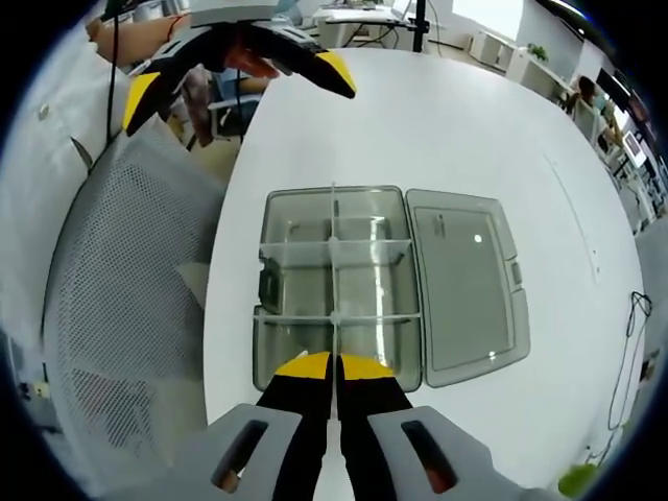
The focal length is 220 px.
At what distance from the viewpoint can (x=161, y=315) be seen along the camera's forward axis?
16.5cm

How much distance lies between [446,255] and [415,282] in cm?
4.6

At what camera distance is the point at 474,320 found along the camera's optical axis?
15.2 cm

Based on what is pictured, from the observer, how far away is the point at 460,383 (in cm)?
15.3

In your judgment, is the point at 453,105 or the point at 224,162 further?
the point at 224,162

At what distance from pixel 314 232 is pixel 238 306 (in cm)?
10.4

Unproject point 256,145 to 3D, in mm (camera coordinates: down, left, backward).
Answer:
(-157, 112, -274)

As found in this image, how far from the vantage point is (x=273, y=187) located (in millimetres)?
241

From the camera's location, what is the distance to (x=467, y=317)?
0.154 meters

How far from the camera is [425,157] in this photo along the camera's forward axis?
0.248 m

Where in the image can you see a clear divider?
(334, 277)

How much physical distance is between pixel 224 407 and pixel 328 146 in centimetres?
32.1

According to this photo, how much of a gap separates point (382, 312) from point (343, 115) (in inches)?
11.16

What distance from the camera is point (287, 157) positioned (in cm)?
25.9

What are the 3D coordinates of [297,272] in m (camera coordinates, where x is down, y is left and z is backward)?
(0.016, 0.034, -0.201)

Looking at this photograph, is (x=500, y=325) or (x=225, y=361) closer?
(x=500, y=325)

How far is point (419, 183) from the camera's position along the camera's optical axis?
9.14 inches

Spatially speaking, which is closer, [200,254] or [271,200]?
[271,200]
